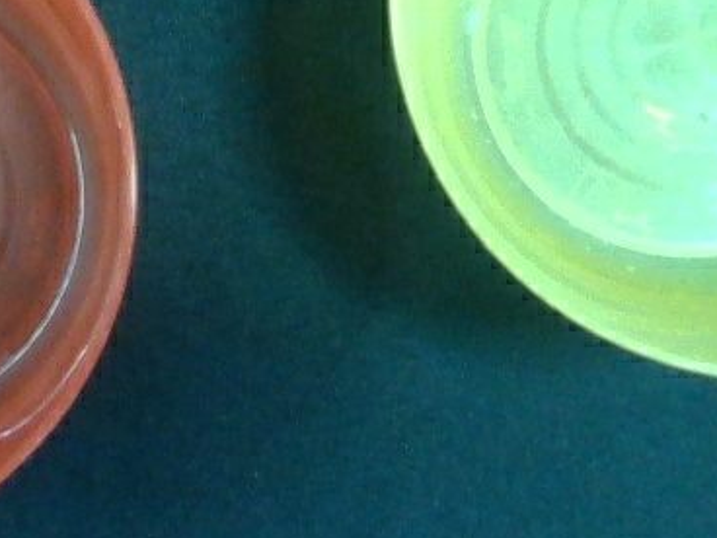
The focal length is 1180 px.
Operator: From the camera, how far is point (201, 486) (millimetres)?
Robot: 230
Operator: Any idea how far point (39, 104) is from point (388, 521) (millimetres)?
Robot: 105
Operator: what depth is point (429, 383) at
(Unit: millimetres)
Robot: 231
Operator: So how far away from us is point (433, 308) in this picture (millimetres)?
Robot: 231
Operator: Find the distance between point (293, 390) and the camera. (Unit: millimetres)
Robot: 230
